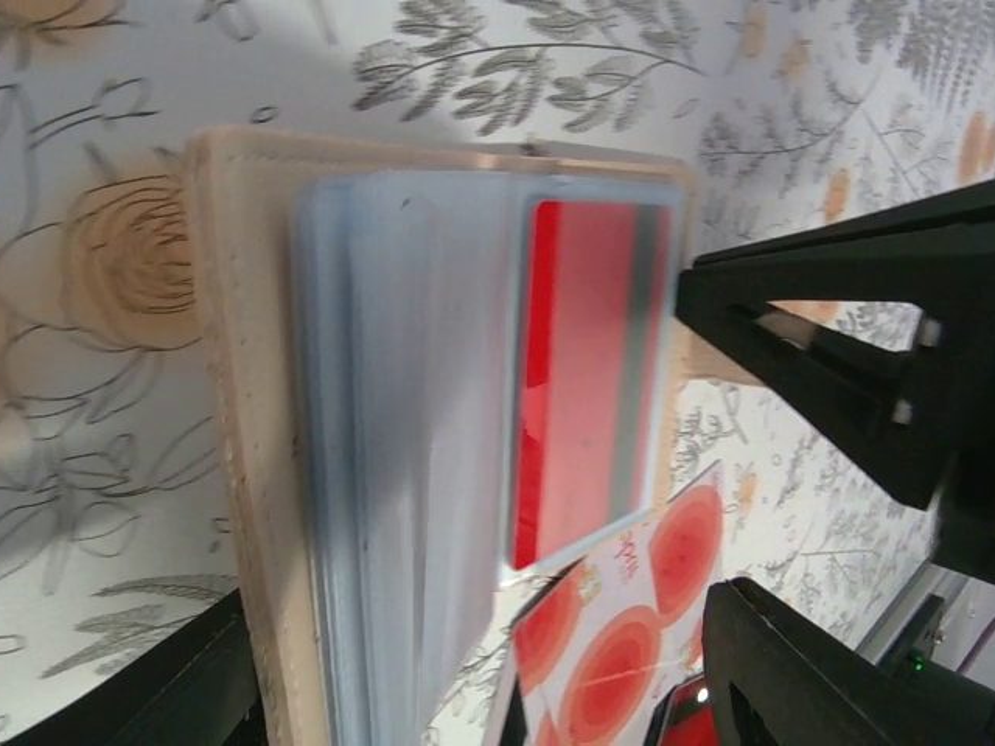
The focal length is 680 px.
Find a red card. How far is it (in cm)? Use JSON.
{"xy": [597, 257], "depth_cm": 15.5}
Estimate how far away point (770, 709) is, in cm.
7.7
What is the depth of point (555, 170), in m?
0.14
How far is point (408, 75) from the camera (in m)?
0.12
